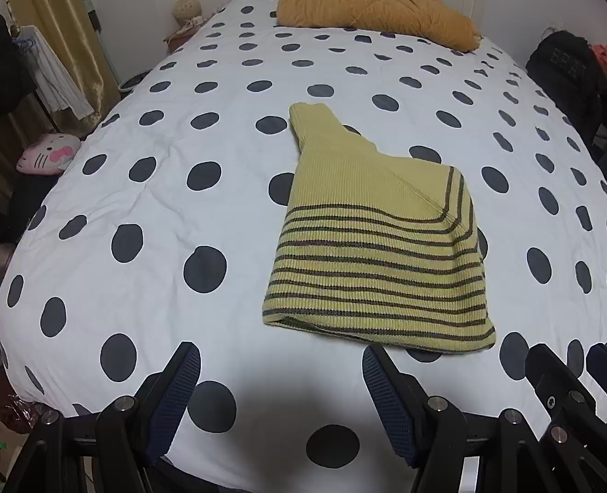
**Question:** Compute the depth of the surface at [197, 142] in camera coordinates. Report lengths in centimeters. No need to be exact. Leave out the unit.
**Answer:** 49

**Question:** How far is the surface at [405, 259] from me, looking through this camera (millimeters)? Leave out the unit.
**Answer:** 312

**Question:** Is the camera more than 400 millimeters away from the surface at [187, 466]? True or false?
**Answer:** False

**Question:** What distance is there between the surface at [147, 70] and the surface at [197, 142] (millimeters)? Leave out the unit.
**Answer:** 1650

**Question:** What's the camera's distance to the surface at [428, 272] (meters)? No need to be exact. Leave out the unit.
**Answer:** 0.31

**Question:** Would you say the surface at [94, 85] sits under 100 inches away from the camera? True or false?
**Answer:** True

